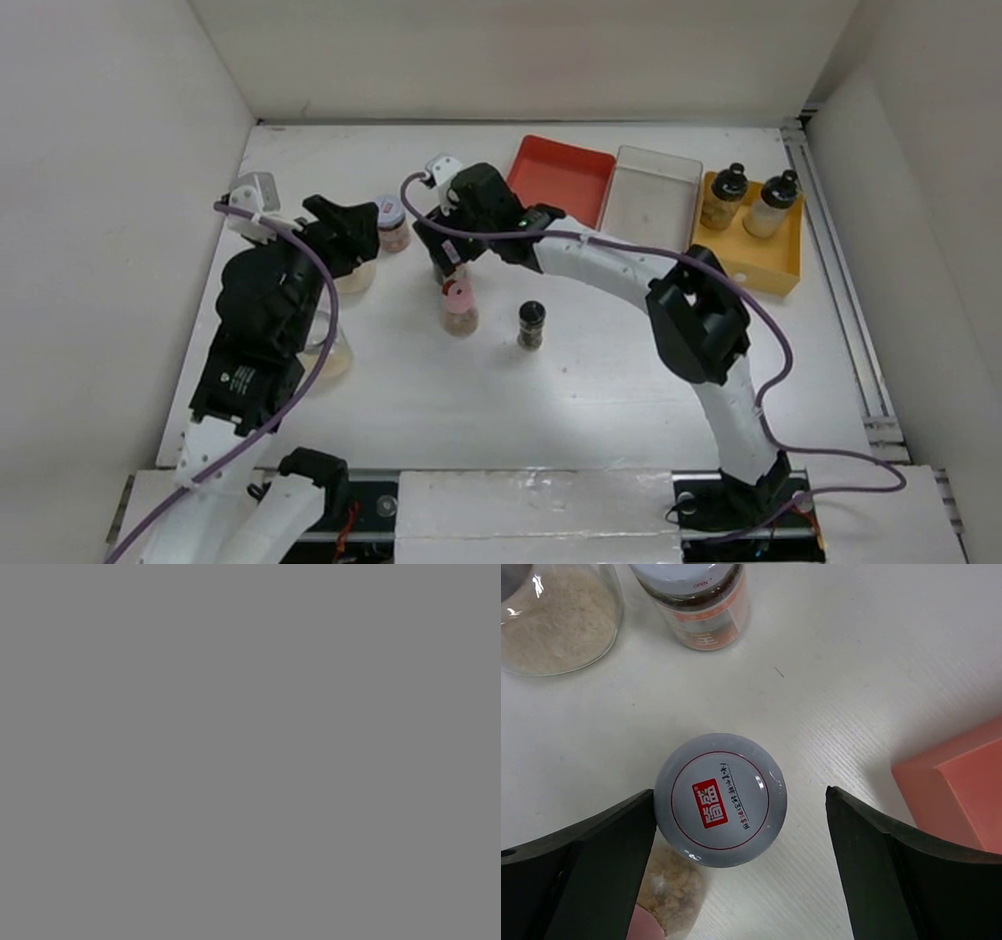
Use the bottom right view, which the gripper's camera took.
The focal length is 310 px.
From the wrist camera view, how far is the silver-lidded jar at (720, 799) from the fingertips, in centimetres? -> 1.4 cm in a straight line.
